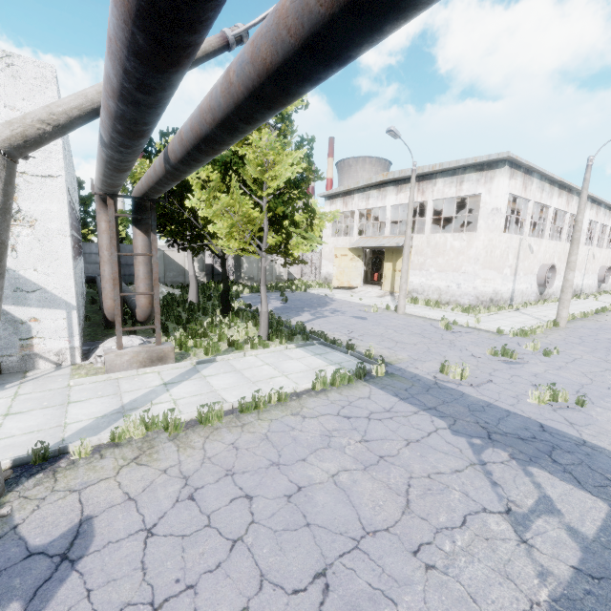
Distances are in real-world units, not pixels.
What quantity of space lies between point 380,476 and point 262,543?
2.11m

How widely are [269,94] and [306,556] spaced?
15.9ft

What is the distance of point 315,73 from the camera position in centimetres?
228

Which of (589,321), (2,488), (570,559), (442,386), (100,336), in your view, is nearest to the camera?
(570,559)

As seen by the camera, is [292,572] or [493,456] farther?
[493,456]

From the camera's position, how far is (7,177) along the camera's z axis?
12.3ft

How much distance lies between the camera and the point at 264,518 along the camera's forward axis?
159 inches

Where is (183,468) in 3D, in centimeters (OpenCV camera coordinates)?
(-196, 262, 493)

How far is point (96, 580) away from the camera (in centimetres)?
322

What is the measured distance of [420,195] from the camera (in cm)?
2455

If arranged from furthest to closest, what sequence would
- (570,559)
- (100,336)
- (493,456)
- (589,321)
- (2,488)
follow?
(589,321)
(100,336)
(493,456)
(2,488)
(570,559)

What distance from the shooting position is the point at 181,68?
7.78ft

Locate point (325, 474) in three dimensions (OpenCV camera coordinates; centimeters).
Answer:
(32, 271, 492)

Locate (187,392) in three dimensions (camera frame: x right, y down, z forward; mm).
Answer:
(-2902, 2150, 7520)

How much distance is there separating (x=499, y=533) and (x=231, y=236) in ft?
31.8

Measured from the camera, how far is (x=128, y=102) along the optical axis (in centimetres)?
292

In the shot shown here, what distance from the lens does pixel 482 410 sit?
23.7 ft

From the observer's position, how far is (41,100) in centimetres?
780

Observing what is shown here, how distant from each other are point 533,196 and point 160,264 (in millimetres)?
29919

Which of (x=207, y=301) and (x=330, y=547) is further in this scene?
(x=207, y=301)

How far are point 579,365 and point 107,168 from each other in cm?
1494

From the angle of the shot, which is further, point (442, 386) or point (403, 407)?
point (442, 386)

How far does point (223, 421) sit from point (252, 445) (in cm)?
105
